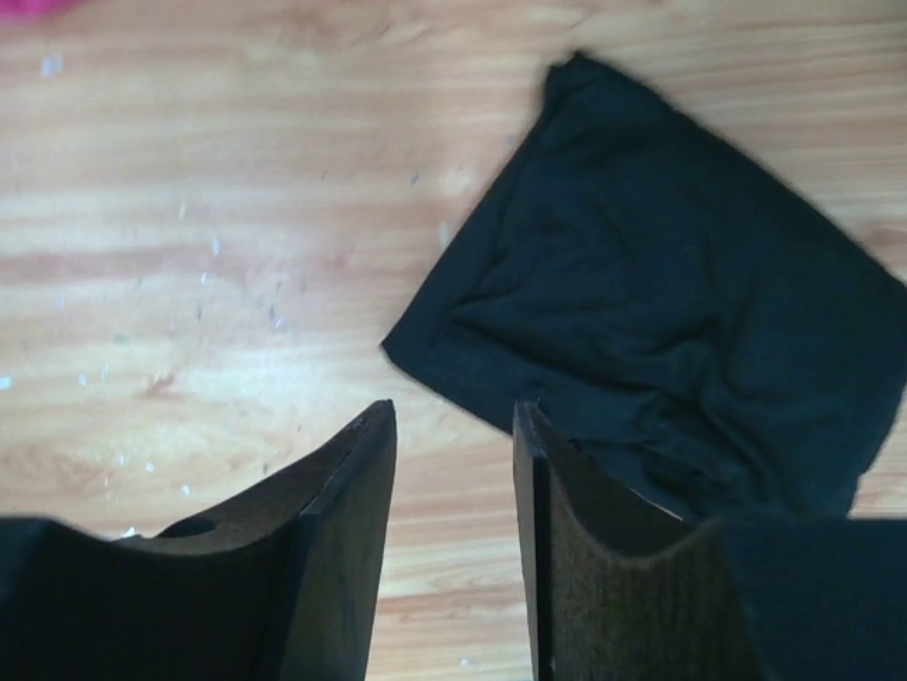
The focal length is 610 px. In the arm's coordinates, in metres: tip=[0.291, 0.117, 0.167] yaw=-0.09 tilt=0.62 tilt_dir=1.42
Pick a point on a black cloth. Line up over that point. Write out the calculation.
Black cloth: at (648, 297)
Going straight down, the gripper lands at: (453, 311)
Offset right in the image ≈ 0.085 m
Offset up in the image ≈ 0.008 m
Image right, in the arm's axes = (cos(yaw), sin(yaw)) = (cos(-0.09), sin(-0.09)) = (0.996, -0.090)
Image up, in the arm's axes = (-sin(yaw), cos(yaw)) = (0.090, 0.996)
Move = offset right × image right + offset up × image up = 0.085 × (0.996, -0.090) + 0.008 × (0.090, 0.996) = (0.085, 0.000) m
Goal = tip + move = (0.291, 0.117) + (0.085, 0.000) = (0.376, 0.117) m
Distance to move = √(0.085² + 0.000²) = 0.085 m
Lined up to begin with (within 0.02 m)? 0.085 ≥ 0.02, so no
